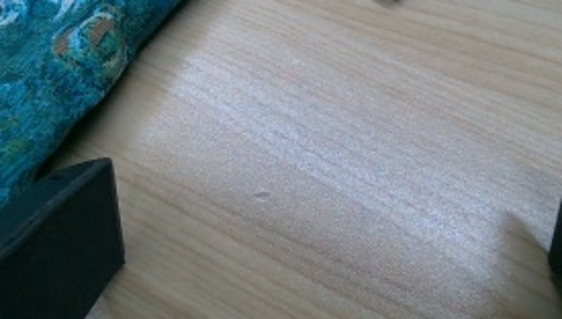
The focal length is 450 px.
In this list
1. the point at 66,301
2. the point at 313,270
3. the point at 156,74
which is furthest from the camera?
the point at 156,74

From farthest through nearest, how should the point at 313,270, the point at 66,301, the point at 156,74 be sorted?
the point at 156,74 > the point at 313,270 > the point at 66,301

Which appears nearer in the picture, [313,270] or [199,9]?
[313,270]

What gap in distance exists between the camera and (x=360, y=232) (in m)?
0.100

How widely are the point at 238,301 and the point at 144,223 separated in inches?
1.10

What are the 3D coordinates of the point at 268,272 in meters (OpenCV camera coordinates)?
(-0.003, 0.024, 0.097)

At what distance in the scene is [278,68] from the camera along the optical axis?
0.119 meters

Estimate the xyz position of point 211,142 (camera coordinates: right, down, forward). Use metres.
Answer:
(-0.017, -0.004, 0.111)

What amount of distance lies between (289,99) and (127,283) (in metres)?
0.058

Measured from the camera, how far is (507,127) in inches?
4.31

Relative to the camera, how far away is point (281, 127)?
0.112 m

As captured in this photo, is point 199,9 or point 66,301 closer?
point 66,301

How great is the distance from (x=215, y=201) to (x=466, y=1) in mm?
93

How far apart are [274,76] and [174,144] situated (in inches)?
1.24

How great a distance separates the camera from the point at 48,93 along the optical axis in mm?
105

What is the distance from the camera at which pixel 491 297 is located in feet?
0.304

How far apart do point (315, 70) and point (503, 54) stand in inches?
2.05

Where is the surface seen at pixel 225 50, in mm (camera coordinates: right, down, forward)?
(-15, -30, 123)

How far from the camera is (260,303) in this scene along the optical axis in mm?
94

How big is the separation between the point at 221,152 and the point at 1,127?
50mm

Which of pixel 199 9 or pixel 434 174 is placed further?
pixel 199 9

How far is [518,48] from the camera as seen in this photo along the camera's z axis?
12.0 centimetres

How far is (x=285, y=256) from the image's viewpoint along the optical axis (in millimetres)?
98
